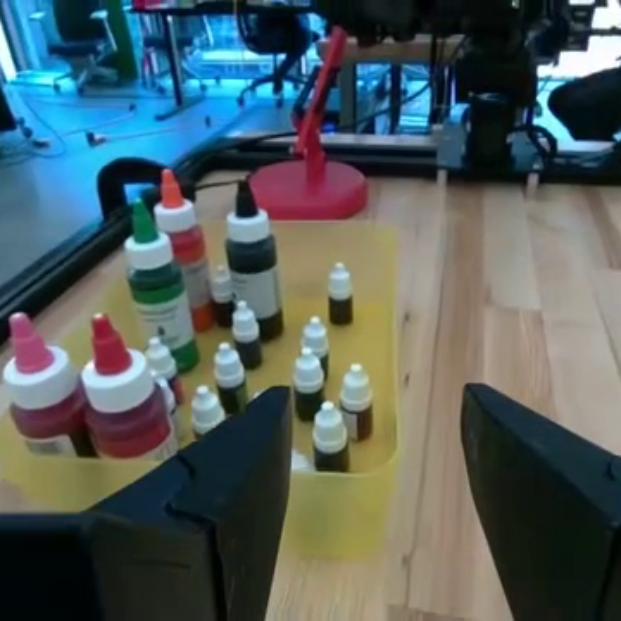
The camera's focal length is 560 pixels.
the green-capped bottle at x=157, y=283 left-right offset relative to the gripper (inches) ... left: 4.6
the white cap at x=247, y=228 approach depth from the gripper tips (inches) ... 10.5
the white cap at x=247, y=228 lateral position vs fingertips (inches) ... left: 2.6
measured depth of the green-capped bottle at x=157, y=283 (inches) ... 13.6
